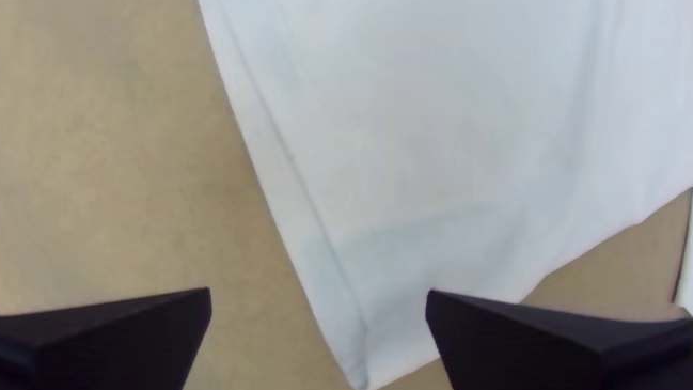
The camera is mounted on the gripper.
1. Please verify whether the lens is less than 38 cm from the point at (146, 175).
Yes.
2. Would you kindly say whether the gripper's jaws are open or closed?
Open, with a gap between them.
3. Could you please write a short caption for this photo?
A pale cloth lies on a plain surface, seen from above between two dark gripper fingers.
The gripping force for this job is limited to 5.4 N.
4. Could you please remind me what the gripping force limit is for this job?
The gripping force limit for this job is 5.4 N.
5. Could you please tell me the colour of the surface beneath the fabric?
The surface beneath the fabric is tan.
